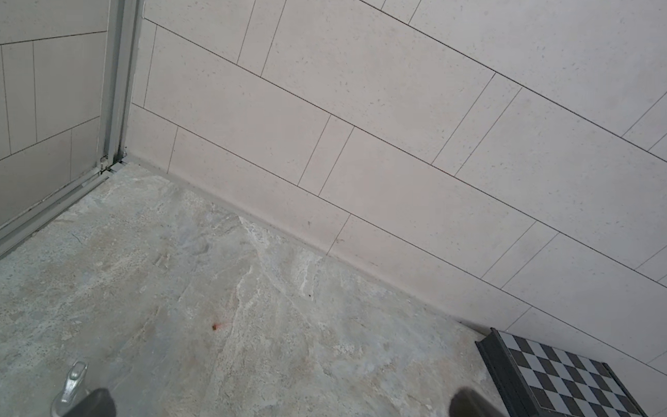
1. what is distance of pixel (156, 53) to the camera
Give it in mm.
Roughly 468mm.
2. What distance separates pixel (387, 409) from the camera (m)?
Roughly 0.420m.
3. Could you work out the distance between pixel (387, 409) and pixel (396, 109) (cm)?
Roughly 35.4cm.
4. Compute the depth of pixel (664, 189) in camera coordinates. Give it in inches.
Roughly 20.3in.
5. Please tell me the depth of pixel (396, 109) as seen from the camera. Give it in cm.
Roughly 49.1cm.
